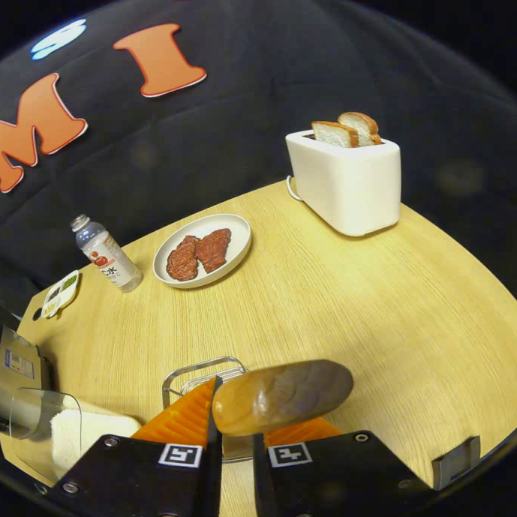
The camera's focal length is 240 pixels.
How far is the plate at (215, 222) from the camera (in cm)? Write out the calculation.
Physical span ≈ 20.6 cm
Edge pixels: (155, 275), (250, 228)
Apparent span = √((250 − 155)² + (275 − 228)²) = 106 px
Distance = focal length × physical span / apparent span = 240 × 20.6 / 106 = 46.6 cm
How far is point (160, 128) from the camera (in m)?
0.459
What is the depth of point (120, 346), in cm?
36.1
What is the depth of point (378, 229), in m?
0.317
